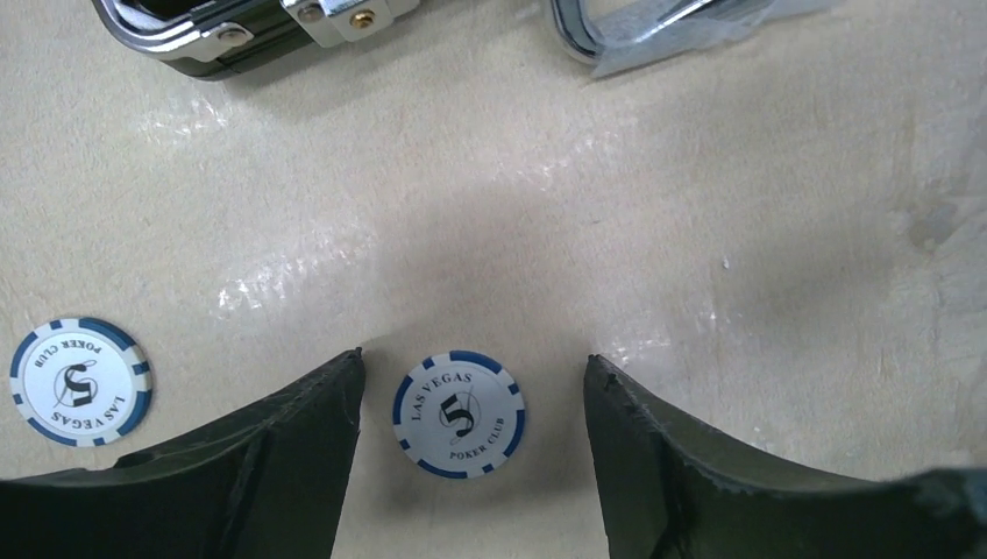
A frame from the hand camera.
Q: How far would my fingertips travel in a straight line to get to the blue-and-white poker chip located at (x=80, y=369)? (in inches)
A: 4.6 inches
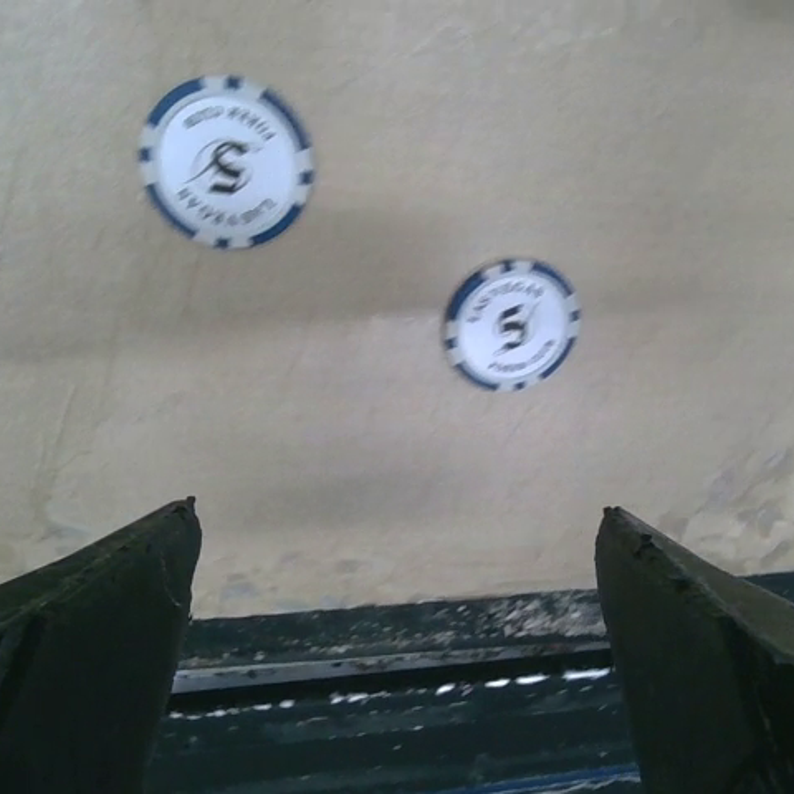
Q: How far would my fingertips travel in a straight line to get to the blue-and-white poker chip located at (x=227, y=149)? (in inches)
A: 3.8 inches
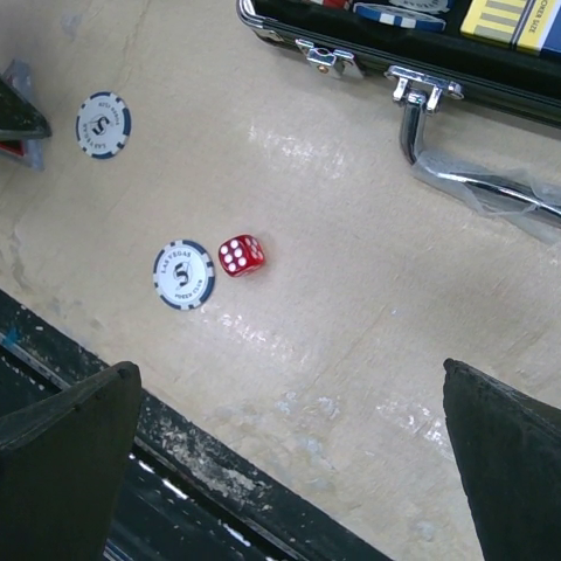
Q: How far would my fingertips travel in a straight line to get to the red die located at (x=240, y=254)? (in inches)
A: 4.8 inches
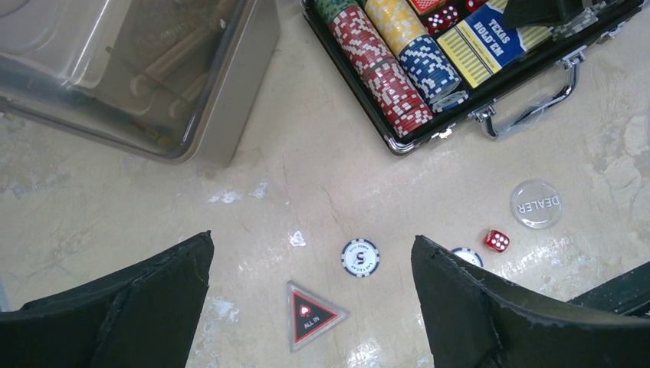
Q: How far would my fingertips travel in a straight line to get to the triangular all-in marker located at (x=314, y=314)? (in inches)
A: 8.7 inches
